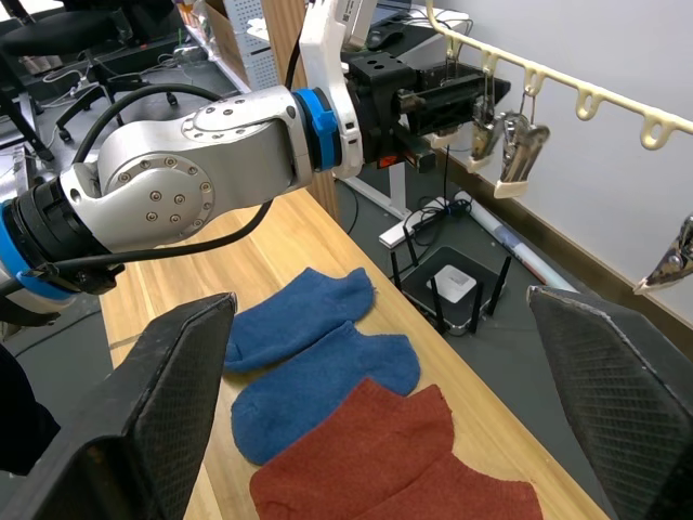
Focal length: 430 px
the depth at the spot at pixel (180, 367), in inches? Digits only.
2.8

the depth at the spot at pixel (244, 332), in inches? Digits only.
17.0

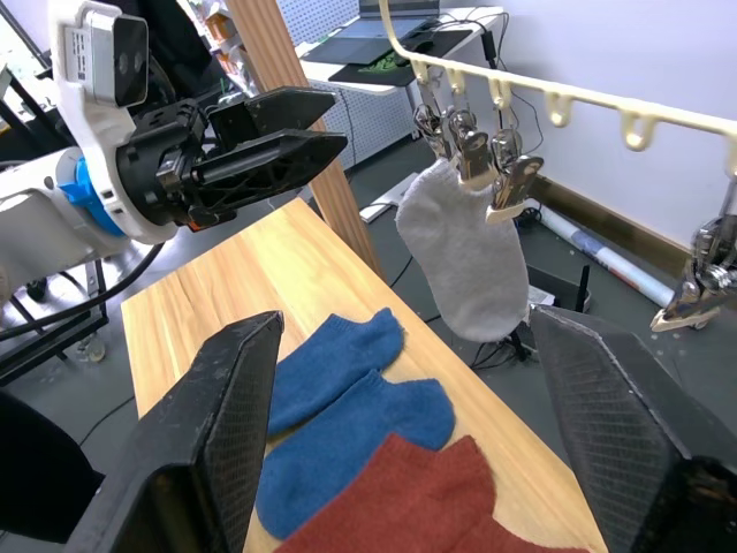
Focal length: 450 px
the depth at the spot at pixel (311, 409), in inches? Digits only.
15.6

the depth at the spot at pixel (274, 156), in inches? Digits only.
8.5

